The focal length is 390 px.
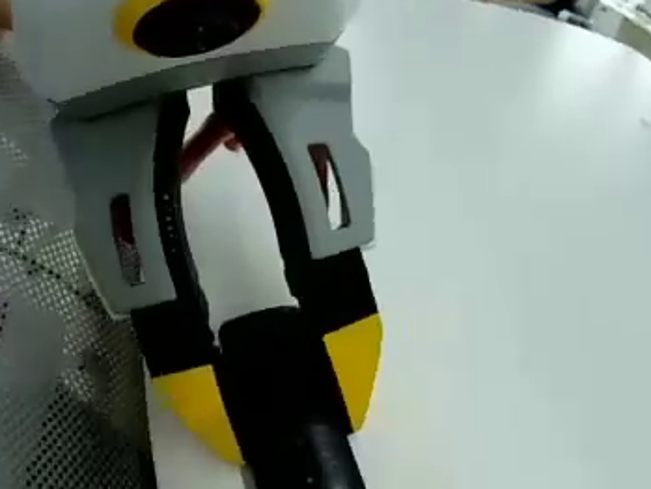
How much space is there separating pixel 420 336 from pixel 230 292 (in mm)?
94

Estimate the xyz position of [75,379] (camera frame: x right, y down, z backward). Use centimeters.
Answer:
(-12.9, 6.4, -16.4)

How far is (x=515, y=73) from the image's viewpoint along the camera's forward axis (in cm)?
39.5

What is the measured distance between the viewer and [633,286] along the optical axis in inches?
7.95

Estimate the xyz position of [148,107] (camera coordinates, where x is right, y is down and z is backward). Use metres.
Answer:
(-0.051, -0.043, -0.104)

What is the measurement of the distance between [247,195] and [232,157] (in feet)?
0.134

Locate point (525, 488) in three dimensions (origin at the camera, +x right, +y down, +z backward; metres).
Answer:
(0.087, 0.099, -0.128)

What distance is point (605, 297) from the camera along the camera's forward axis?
0.195 metres

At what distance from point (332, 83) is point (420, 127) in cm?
19.0

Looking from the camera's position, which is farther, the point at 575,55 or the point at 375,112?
the point at 575,55

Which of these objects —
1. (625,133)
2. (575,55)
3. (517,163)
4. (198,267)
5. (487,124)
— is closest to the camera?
(198,267)

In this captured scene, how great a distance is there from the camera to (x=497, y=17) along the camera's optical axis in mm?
578

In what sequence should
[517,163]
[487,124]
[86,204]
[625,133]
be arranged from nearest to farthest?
[86,204]
[517,163]
[487,124]
[625,133]

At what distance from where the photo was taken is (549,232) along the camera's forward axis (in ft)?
0.740

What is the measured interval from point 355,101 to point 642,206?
0.861 feet

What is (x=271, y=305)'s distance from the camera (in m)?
0.184

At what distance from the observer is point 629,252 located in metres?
0.221

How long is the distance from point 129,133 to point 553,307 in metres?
0.211

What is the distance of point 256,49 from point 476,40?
49.6 centimetres

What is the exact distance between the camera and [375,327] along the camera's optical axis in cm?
12.9

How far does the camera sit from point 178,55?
0.068 m

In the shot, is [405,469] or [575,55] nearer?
[405,469]

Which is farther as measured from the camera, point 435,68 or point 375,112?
point 435,68
